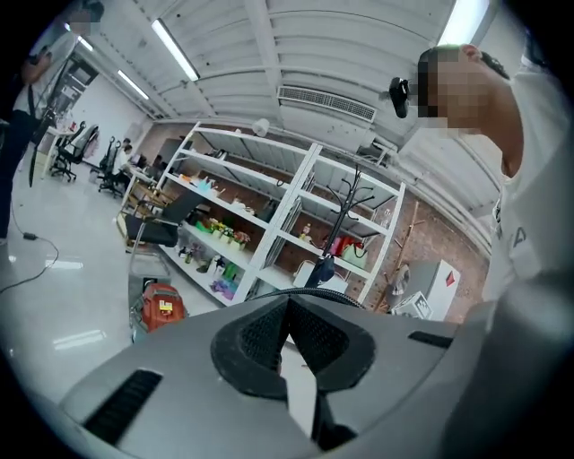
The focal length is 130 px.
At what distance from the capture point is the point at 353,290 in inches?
66.17

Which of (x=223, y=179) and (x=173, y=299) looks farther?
(x=223, y=179)

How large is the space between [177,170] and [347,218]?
8.724 ft

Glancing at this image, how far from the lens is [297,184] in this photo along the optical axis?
1.269 meters

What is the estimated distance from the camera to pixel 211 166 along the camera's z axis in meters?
1.747

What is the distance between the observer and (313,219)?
6.121 feet

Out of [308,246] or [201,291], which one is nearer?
[308,246]

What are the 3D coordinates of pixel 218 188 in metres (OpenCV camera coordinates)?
(-1.213, -0.677, 2.129)

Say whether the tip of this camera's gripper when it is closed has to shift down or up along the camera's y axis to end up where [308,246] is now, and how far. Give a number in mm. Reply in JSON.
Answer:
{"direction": "down", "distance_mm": 114}

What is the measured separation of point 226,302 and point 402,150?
284.5cm

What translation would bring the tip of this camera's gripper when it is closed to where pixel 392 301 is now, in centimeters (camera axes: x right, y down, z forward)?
(72.6, 47.2, 64.1)

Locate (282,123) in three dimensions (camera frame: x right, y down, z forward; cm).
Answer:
(-11.5, -177.5, 195.4)

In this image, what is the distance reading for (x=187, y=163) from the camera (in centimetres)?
225.4

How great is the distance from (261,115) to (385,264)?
3449 mm

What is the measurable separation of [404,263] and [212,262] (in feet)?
8.608

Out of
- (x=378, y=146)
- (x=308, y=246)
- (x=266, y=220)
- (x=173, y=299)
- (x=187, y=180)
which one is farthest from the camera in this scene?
(x=187, y=180)

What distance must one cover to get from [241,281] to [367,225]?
4.158 ft

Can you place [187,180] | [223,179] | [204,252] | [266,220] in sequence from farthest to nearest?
[223,179] → [204,252] → [187,180] → [266,220]

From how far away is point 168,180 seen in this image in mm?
2229

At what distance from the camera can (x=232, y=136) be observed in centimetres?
150.9

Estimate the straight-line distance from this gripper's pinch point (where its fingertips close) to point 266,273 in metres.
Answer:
1.245

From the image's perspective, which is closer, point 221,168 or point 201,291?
point 201,291

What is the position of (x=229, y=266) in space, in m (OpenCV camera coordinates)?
(-0.761, 0.497, 1.607)

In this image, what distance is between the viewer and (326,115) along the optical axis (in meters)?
1.445

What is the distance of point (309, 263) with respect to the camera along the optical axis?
4.150 feet

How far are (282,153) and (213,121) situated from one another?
7.926 feet

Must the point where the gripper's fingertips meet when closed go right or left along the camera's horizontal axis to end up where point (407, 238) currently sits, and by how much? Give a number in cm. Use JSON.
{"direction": "right", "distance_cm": 93.3}
